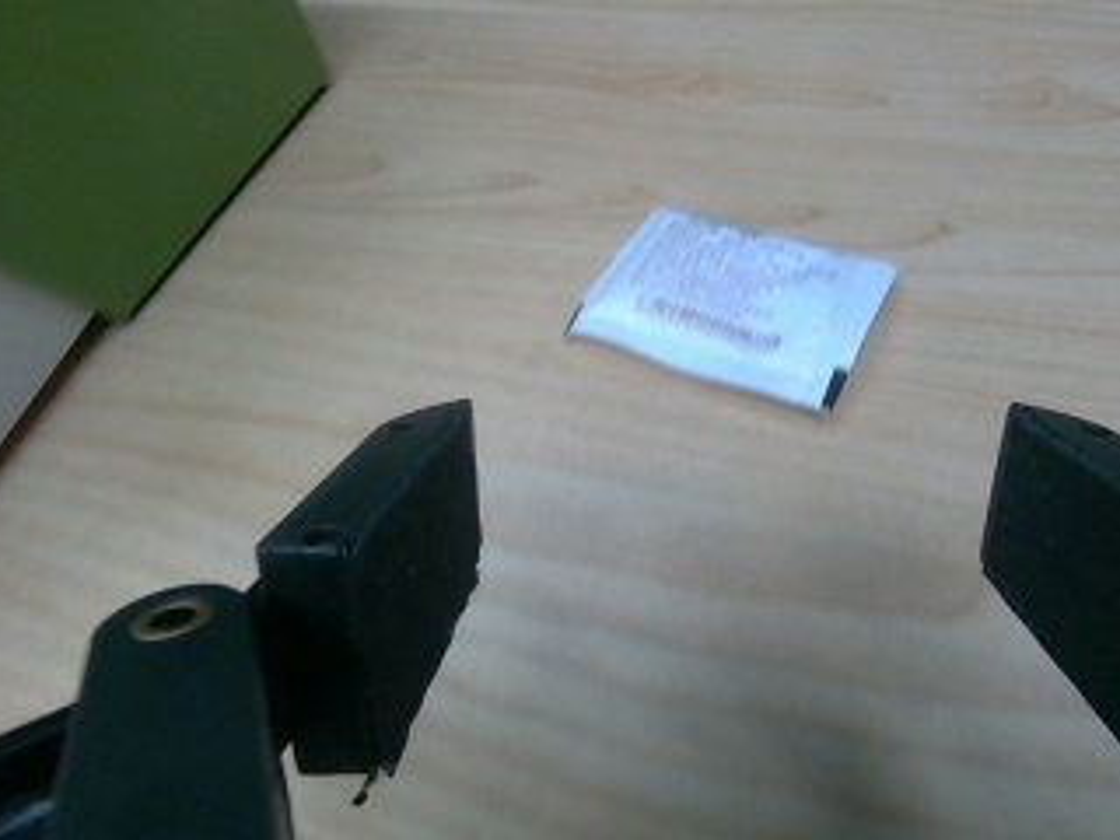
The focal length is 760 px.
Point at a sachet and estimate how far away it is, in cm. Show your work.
Location: (733, 309)
Edges: (611, 266), (863, 340)
Apparent size = sqrt((863 - 611)**2 + (340 - 266)**2) = 263 px
Actual size ~ 6.4 cm
Depth = focal length * actual size / apparent size = 760 * 6.4 / 263 = 18.5 cm
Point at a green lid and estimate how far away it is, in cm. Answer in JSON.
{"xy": [89, 120], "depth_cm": 17.8}
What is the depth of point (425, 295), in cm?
19.6
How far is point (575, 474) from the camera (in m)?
0.160
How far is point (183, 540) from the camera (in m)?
0.157
